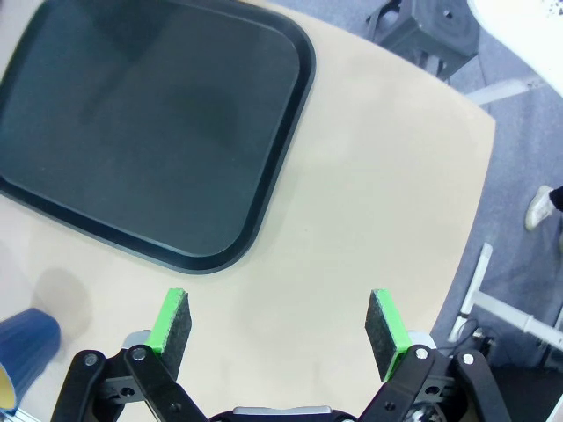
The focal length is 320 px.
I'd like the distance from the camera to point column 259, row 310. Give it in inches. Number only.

12.3

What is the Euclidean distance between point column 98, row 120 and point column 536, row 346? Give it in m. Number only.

2.326

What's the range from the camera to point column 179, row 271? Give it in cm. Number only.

28.4

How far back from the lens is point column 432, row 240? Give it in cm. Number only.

33.1

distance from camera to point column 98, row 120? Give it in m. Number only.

0.269

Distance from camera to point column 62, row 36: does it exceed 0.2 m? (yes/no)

Yes.

